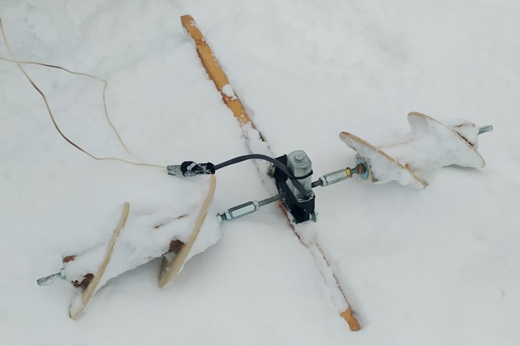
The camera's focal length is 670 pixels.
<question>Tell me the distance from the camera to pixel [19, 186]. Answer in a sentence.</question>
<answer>I'd estimate 43.7 inches.</answer>
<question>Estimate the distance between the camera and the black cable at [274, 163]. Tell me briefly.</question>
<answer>Close to 39.7 inches.</answer>
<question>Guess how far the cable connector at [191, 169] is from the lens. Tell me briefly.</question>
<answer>Around 40.3 inches.</answer>
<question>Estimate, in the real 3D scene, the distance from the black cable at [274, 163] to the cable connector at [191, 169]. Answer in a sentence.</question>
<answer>I'd say 5.0 inches.</answer>
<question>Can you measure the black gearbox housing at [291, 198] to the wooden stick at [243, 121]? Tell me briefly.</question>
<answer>Roughly 8.2 inches.</answer>
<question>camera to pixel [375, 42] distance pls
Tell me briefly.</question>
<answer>Looks like 53.9 inches.</answer>
